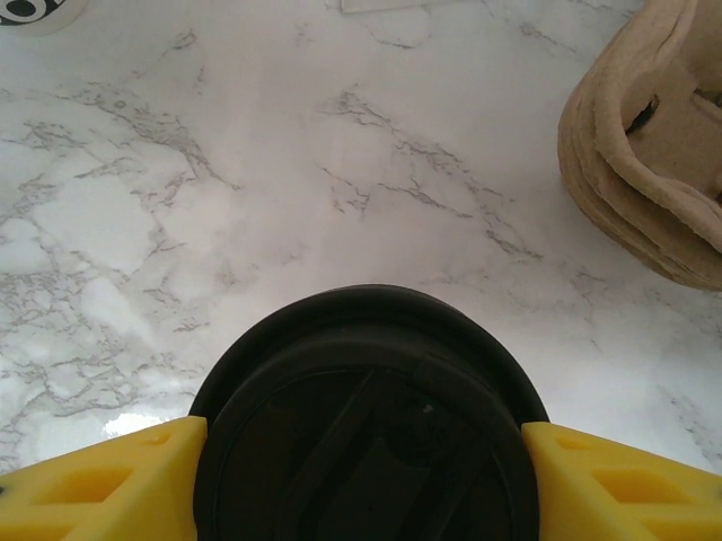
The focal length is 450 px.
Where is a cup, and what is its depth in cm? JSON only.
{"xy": [24, 17], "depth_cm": 20.1}
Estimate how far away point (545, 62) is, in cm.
21.8
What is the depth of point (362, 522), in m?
0.083
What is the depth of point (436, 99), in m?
0.217
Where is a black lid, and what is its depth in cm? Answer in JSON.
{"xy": [364, 411], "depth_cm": 8.0}
